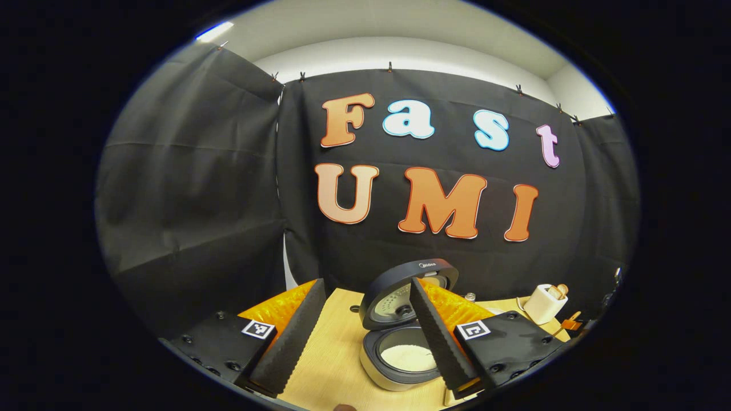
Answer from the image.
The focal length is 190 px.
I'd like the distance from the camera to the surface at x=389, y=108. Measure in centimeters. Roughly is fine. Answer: 74 cm
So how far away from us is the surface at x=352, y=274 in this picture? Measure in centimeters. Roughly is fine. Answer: 93 cm
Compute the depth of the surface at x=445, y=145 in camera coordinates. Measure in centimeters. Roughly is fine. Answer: 70 cm
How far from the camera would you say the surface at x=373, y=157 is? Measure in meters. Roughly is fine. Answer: 0.78 m
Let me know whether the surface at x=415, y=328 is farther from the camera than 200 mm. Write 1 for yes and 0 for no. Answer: 1
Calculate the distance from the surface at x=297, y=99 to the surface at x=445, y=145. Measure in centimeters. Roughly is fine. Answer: 88 cm
